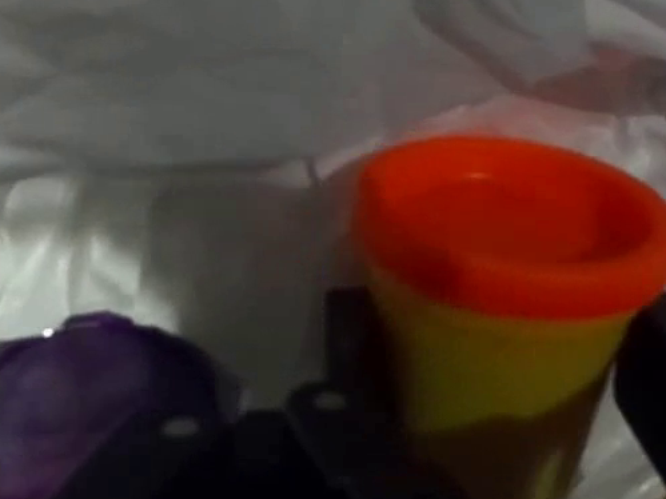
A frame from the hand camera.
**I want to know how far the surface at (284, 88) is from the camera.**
5.9 in

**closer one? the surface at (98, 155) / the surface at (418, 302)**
the surface at (418, 302)

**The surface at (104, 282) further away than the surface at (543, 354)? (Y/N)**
Y

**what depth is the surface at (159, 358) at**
6.5 in

